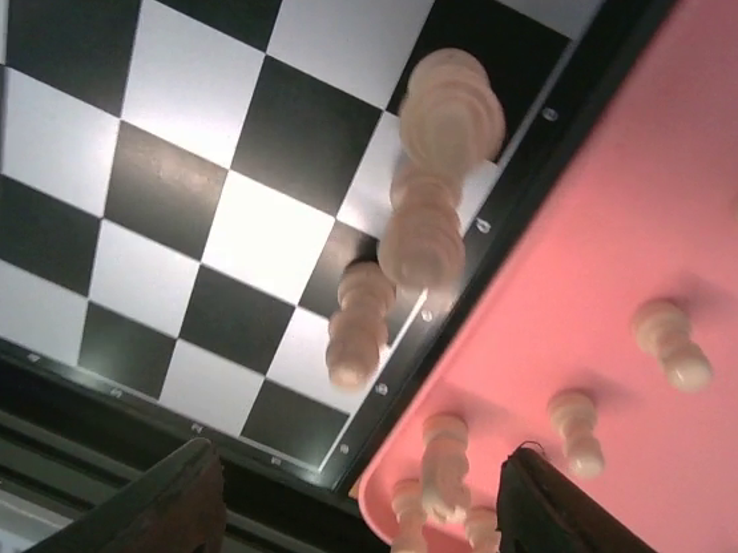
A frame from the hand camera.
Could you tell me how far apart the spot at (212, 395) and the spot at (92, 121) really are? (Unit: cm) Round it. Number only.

10

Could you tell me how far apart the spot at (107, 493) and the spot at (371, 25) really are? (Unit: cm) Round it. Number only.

24

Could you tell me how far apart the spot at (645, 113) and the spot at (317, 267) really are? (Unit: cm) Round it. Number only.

10

